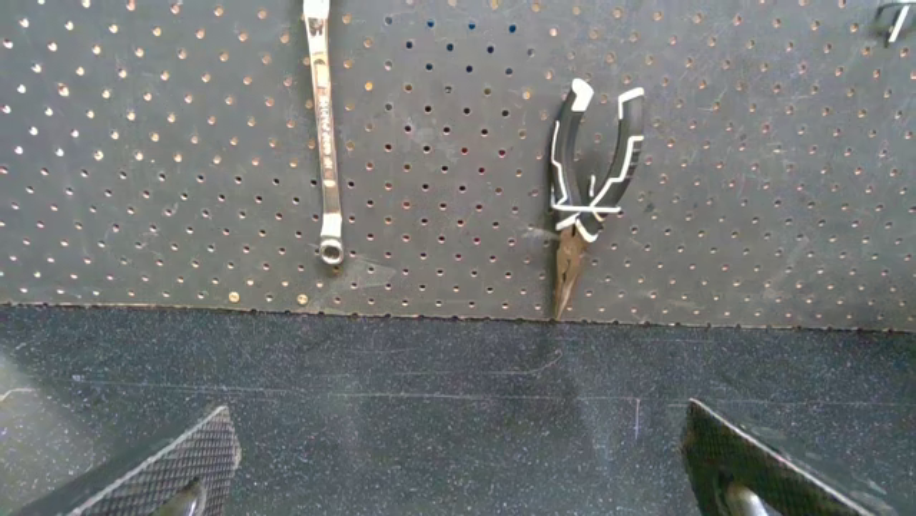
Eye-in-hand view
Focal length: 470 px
- Please report the distance between the fingertips and the pliers near (590,188). Measure in centimeters. Roughly is fine.
- The pliers near (590,188) is 27 cm away.
- Going 13 cm along the direction the fingers point: short of the pegboard near (161,192) still? Yes or no?
- Yes.
- The wrench near (332,250): how far in front of the fingers, along the direction the hand points (centimeters)? Roughly is fine.
- Something like 23 cm.
- My fingers vs the pegboard near (161,192): how far apart, left to right (centimeters)? Roughly is fine.
- 22 cm to the left, roughly.
